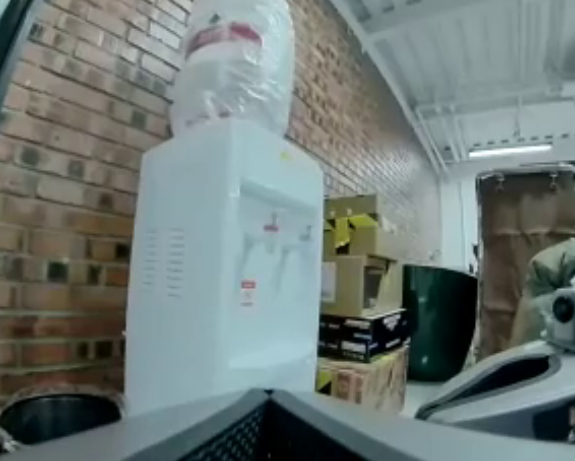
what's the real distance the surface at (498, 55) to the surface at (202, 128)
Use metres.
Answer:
4.11
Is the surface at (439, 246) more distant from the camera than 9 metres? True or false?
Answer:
false
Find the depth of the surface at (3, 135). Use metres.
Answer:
0.48
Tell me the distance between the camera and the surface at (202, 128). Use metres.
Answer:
0.49
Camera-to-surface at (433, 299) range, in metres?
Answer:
1.57
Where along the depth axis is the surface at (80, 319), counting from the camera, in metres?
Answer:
0.60
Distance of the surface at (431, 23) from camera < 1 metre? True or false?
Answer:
false
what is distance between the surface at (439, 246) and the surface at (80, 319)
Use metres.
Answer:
4.98
